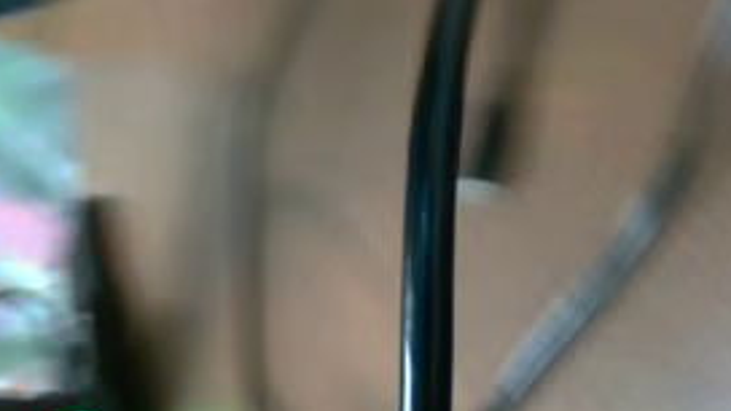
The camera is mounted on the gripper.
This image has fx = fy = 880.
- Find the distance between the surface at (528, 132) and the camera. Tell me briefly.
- It's roughly 22.3 cm from the lens.
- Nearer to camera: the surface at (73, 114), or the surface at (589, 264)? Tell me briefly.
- The surface at (589, 264) is the nearer one.
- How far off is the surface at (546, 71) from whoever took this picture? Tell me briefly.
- About 22.1 cm.
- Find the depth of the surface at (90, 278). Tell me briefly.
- Approximately 53.7 cm.
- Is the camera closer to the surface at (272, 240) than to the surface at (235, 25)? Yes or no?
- yes
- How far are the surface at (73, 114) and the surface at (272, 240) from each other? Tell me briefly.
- It's about 47.9 cm.
